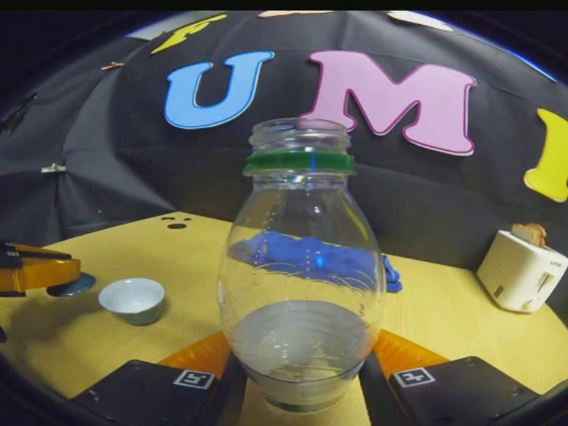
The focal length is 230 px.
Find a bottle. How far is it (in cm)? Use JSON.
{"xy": [301, 270], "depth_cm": 7.3}
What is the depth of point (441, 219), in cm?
50.6
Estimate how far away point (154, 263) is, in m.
0.41
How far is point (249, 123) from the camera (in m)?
0.52
